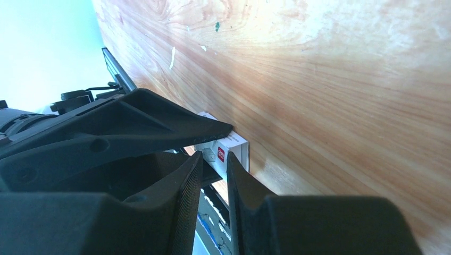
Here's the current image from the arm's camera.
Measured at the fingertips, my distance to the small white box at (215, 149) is 12 millimetres.
